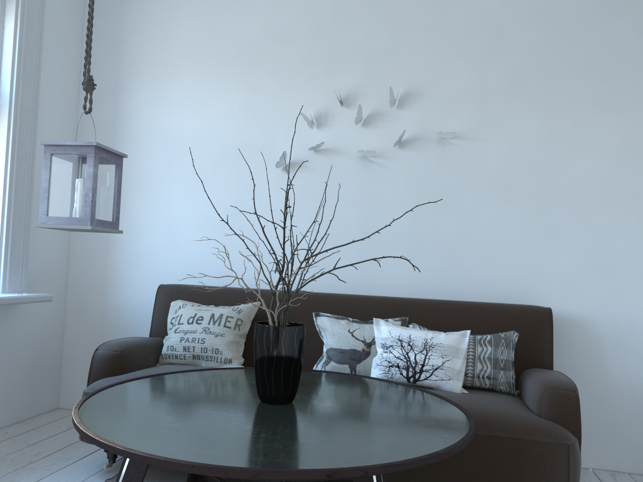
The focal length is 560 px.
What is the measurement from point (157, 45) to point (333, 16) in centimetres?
112

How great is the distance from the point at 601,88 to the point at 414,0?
114cm

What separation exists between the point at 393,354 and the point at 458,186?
1.08 metres

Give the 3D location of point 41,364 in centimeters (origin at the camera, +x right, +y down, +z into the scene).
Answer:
(-169, 69, 336)

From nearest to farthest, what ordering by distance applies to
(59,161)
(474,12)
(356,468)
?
(356,468), (59,161), (474,12)

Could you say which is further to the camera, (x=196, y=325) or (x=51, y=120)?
(x=51, y=120)

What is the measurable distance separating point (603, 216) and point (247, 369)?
1995 mm

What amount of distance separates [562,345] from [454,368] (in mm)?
810

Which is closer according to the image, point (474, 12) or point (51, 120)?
point (474, 12)

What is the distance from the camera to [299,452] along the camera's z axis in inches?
55.5

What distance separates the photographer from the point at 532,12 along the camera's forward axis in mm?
3039

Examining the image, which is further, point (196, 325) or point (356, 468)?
point (196, 325)

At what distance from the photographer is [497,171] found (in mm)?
3045

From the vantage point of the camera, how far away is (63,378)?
3541 mm

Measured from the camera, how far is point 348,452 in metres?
1.43

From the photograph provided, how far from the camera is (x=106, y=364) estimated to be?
2599 millimetres

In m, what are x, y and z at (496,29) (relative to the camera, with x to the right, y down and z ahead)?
(0.97, -1.22, 3.07)

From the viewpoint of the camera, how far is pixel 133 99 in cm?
352

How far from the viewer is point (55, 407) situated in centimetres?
351

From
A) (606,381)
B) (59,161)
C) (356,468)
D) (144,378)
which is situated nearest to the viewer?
(356,468)

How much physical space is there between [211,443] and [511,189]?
2217 mm

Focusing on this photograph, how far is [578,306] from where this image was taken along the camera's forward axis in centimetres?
293

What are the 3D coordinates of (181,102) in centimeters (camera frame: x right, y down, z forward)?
(-87, -92, 345)
